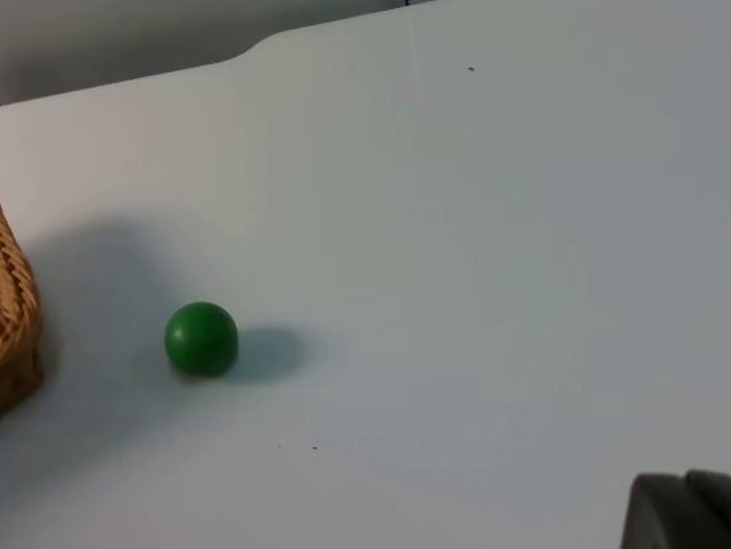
The range from the camera to pixel 434,206 is 57cm.
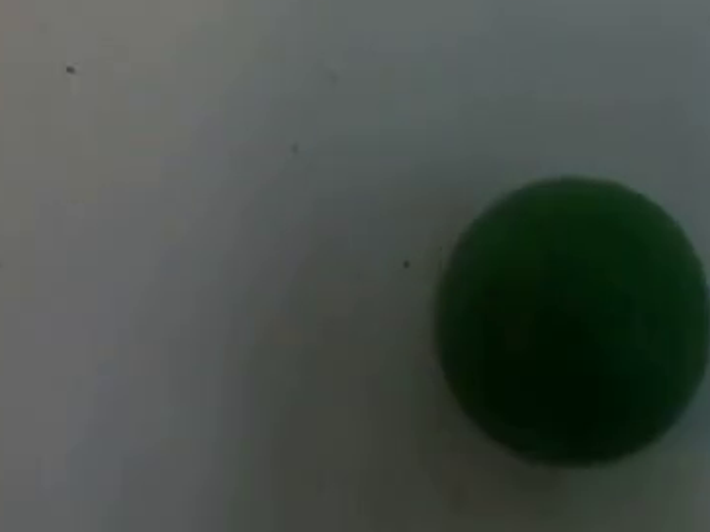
The range from the camera to pixel 665,38 is 21cm.
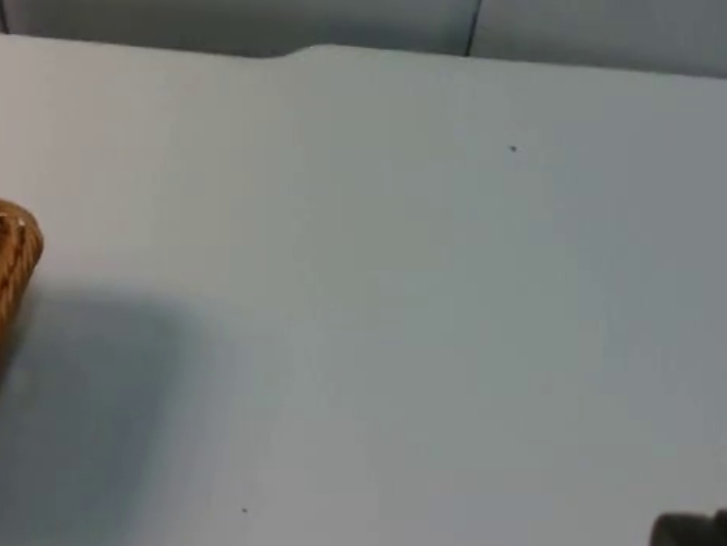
The range from the camera to pixel 66,13 is 82cm.
